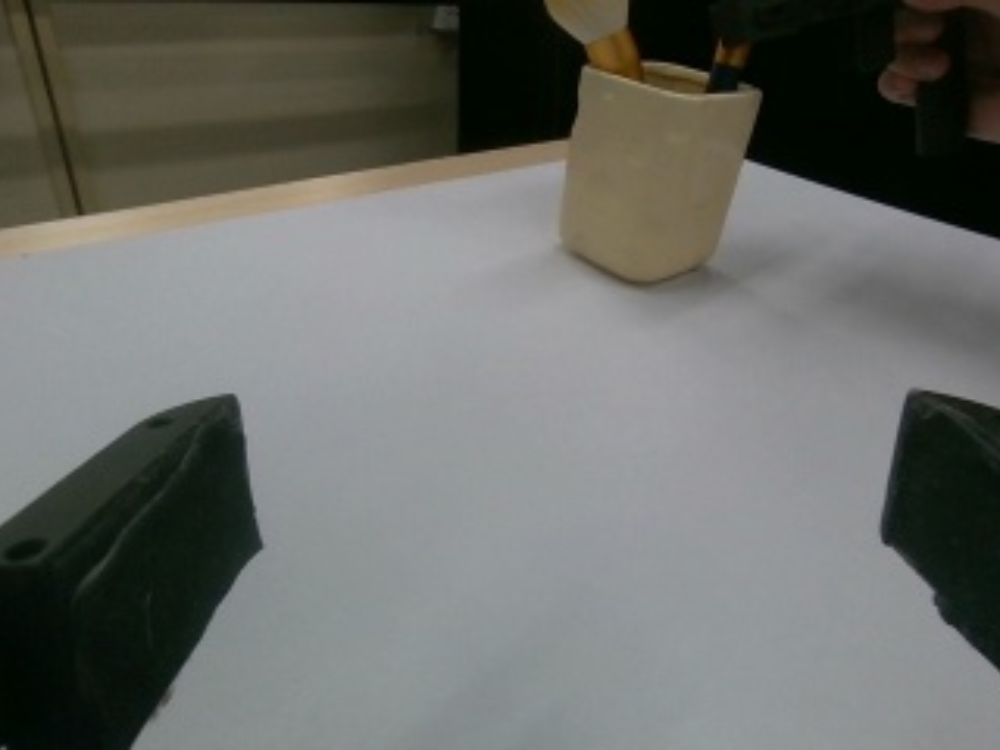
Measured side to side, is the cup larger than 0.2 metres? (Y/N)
N.
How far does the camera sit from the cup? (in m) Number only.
0.350
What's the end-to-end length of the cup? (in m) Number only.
0.137
